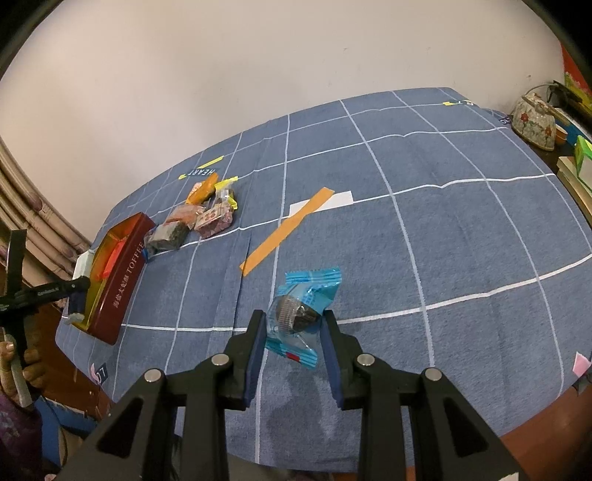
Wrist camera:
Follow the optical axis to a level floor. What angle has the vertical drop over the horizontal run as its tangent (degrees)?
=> 46
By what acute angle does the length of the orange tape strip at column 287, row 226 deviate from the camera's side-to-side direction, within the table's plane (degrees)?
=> 41
